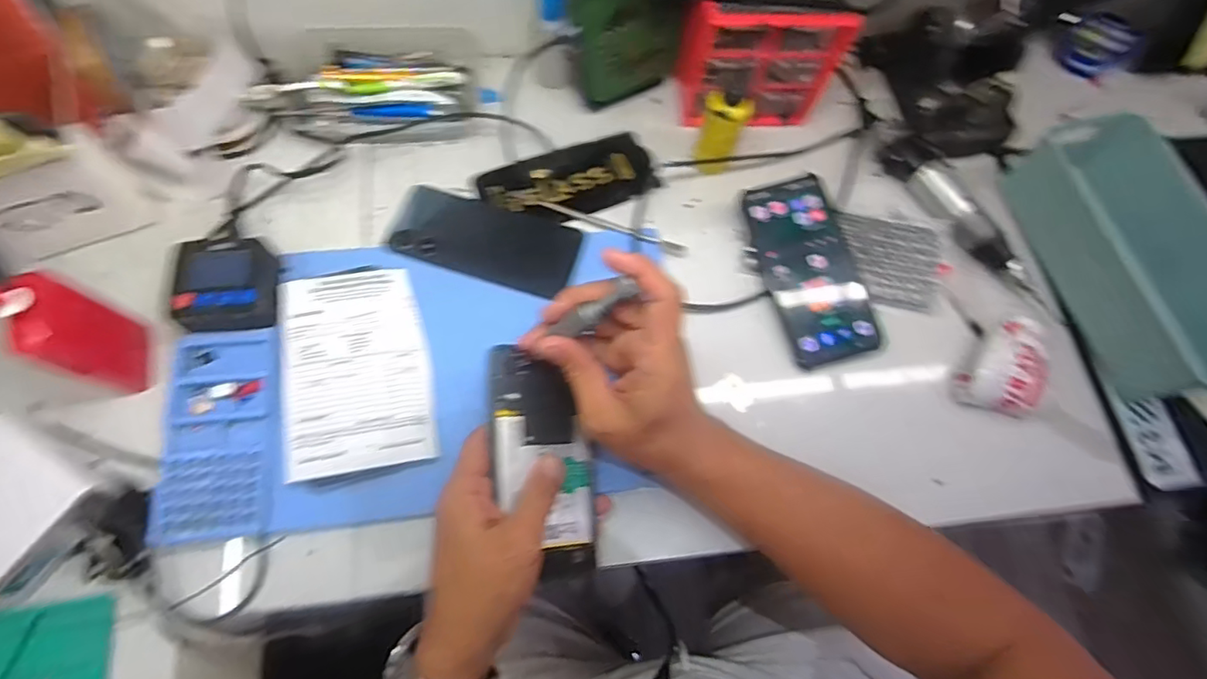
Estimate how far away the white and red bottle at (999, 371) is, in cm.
47.8
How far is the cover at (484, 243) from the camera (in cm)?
50.0
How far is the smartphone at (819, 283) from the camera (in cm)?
49.9
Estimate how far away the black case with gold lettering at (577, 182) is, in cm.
52.9
